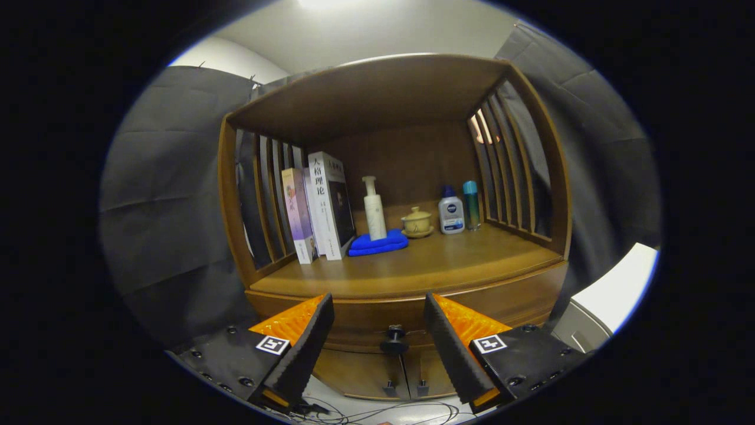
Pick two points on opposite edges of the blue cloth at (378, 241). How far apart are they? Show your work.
True size ~ 13.0 cm
Edges: (350, 247), (406, 237)
Size in pixels = sqrt((406 - 350)**2 + (247 - 237)**2) = 57 px
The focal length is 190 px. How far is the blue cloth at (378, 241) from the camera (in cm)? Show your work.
Distance from the camera = focal length * true size / size in pixels = 190 * 13.0 / 57 = 43.3 cm
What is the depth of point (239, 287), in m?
0.694
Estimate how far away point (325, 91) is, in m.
0.265
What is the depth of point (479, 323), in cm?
8.7
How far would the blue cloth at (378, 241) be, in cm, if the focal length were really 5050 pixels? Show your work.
Distance from the camera = focal length * true size / size in pixels = 5050 * 13.0 / 57 = 1151.8 cm
